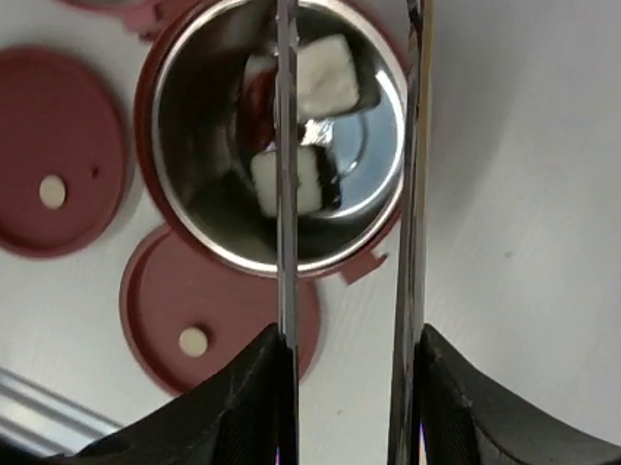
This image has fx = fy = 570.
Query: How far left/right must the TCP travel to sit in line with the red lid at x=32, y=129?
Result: 21.9 centimetres left
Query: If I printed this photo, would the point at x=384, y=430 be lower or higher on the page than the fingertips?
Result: lower
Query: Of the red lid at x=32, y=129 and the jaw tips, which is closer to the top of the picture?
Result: the red lid at x=32, y=129
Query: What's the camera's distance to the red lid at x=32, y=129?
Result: ~39.3 centimetres
